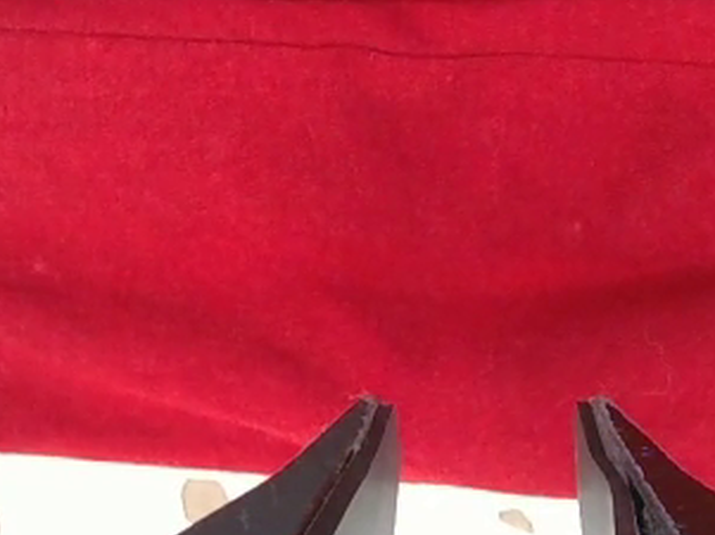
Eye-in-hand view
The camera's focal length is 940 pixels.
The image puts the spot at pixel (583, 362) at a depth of 189 mm.
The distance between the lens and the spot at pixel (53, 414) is 226 mm.
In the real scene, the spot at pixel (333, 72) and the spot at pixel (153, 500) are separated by 118 mm, point to point.
